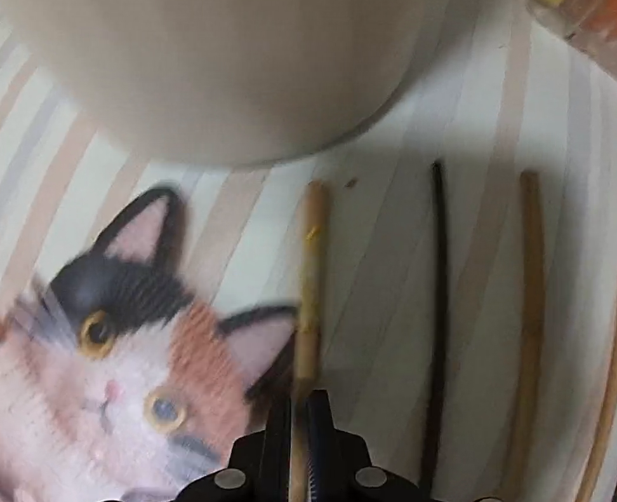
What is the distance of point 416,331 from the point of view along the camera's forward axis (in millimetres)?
142

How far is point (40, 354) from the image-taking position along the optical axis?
0.428 feet

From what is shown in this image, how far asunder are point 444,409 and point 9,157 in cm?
23.0

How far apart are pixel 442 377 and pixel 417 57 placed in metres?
0.145

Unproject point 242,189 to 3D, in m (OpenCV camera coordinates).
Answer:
(-0.025, -0.024, 0.148)

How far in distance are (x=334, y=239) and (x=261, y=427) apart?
0.247 ft

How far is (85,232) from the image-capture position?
0.142 metres

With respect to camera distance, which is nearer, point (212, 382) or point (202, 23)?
point (202, 23)

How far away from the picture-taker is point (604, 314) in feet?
0.489

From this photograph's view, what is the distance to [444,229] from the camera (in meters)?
0.150

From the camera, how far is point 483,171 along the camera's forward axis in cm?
15.7

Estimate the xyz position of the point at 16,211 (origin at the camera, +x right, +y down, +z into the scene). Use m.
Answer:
(-0.133, -0.023, 0.142)

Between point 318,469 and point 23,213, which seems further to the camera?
point 23,213

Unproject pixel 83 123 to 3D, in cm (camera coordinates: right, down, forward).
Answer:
(-10.2, -6.2, 15.1)

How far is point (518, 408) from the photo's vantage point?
138mm

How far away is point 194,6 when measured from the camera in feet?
0.229

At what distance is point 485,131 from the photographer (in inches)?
6.35

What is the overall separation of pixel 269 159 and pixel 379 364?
88mm

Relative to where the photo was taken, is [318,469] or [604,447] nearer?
[318,469]

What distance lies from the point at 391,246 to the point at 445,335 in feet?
0.133

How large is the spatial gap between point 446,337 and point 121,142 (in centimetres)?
15.2
